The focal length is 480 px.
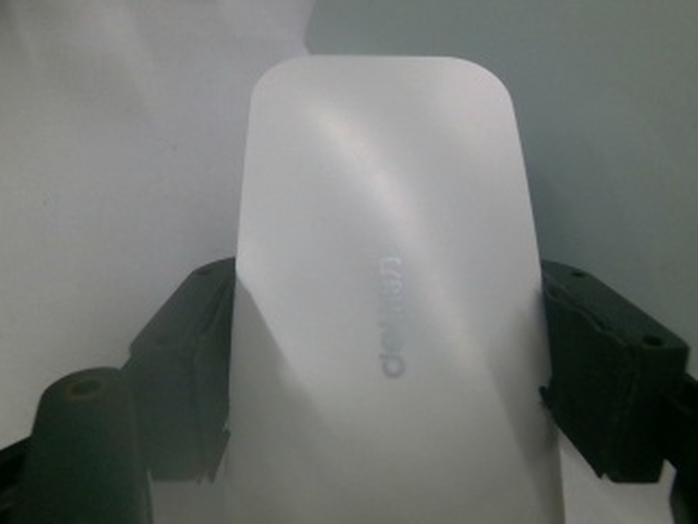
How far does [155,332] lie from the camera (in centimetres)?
7.1

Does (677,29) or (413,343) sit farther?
(677,29)

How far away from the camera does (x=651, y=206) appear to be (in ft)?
0.383

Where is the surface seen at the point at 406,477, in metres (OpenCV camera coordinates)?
(0.009, 0.034, 0.076)

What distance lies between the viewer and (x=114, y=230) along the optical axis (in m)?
0.177

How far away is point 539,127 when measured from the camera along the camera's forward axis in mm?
139

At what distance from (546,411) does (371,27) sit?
171 millimetres

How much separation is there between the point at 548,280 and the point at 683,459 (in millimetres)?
34

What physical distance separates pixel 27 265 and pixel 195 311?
0.128 metres

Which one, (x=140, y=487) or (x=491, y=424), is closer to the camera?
(x=140, y=487)

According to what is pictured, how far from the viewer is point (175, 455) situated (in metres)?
0.070

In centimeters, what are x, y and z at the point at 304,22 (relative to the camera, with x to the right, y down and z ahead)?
(-2.4, -12.8, 25.2)

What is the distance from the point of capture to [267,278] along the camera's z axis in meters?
0.087

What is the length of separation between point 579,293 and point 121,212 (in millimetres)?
163

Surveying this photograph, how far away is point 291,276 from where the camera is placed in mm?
86

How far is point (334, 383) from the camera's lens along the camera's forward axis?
0.265ft

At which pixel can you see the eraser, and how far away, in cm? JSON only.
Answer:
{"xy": [387, 274], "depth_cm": 8.6}

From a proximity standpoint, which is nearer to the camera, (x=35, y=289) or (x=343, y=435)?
(x=343, y=435)
